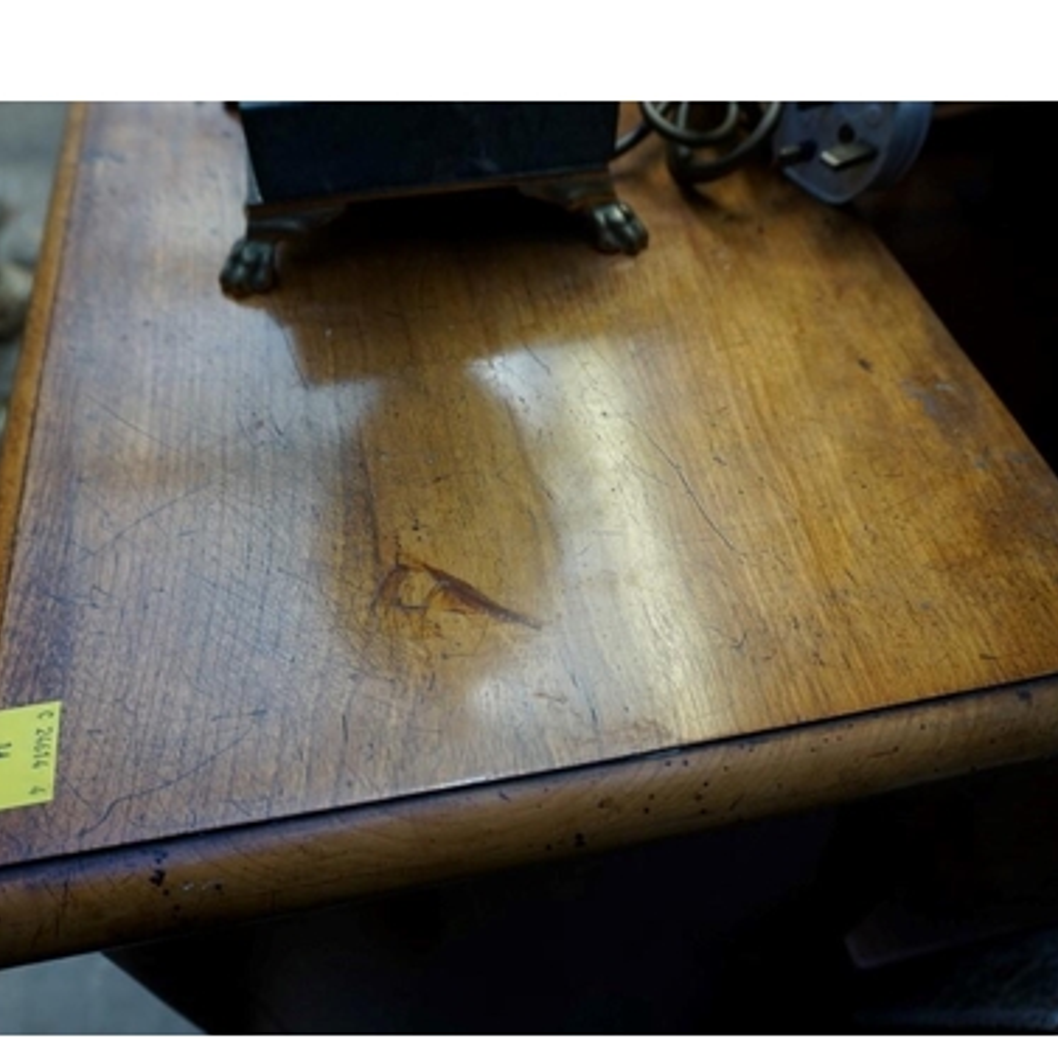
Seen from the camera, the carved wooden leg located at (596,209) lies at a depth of 59.7 cm.
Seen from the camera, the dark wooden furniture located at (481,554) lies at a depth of 48.3 cm.
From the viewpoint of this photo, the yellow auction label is 43.4 cm away.
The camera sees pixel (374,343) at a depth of 55.8 cm.
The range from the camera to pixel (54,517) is 49.6 cm.
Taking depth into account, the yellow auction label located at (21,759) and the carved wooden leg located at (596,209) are 32.1 cm apart.
